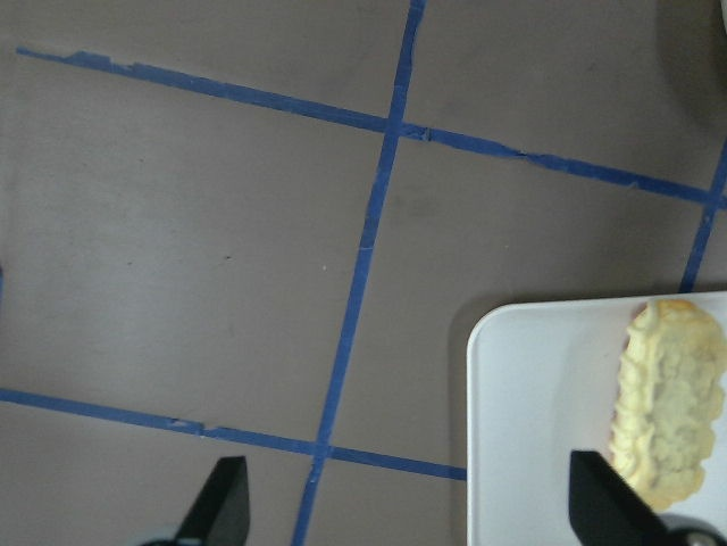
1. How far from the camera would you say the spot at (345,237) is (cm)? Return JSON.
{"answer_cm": 36.8}
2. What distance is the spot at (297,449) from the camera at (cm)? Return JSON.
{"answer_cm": 39.3}
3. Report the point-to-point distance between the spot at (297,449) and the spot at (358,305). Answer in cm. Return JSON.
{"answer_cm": 11.9}
